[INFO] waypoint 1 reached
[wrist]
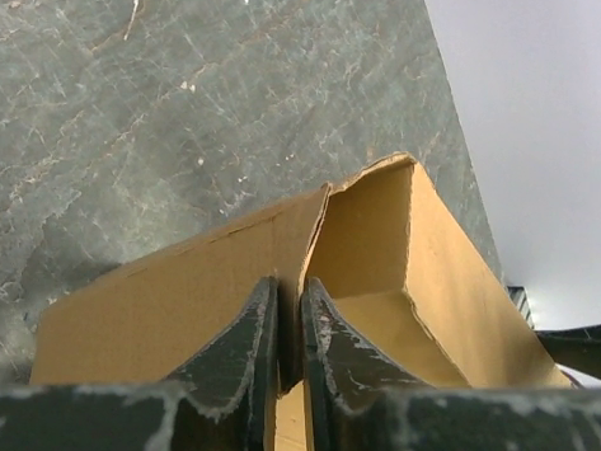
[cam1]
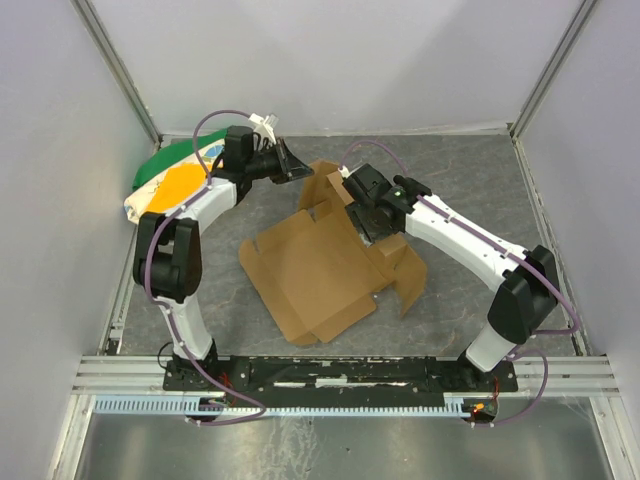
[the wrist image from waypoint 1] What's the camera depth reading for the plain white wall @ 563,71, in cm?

67.0

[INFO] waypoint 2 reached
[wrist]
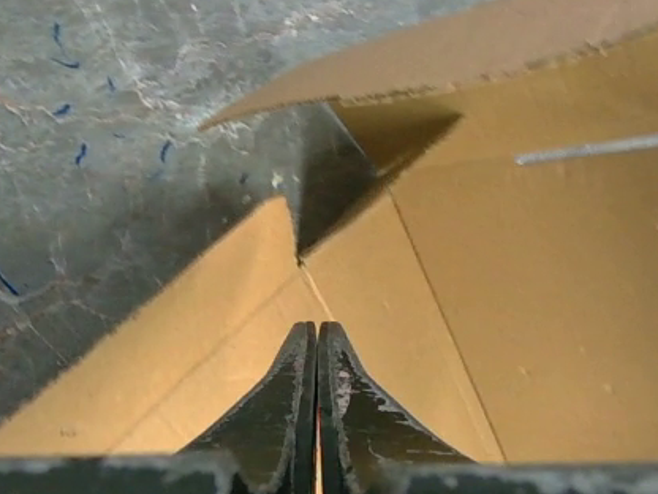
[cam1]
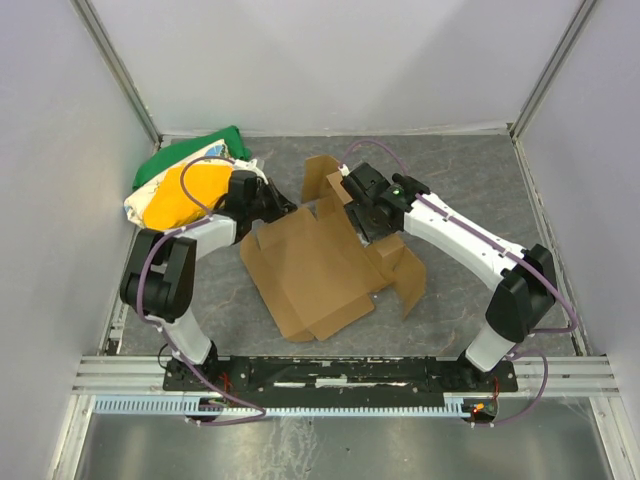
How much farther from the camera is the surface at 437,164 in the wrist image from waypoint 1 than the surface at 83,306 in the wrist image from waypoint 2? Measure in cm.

46.8

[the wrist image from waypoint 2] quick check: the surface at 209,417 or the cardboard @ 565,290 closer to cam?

surface at 209,417

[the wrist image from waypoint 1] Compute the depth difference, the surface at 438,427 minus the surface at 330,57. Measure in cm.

-45.5

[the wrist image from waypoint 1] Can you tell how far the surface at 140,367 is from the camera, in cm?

18.4

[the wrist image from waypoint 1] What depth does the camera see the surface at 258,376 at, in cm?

7.8

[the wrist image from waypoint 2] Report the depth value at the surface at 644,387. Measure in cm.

25.9

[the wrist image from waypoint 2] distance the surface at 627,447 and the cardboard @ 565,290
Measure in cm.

9.3

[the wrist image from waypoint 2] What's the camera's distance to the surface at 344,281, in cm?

25.5

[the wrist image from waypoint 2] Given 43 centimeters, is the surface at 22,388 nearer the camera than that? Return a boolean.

true

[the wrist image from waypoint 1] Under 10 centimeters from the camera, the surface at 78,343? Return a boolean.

false

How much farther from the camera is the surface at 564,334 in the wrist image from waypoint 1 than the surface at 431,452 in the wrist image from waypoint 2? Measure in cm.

22.7

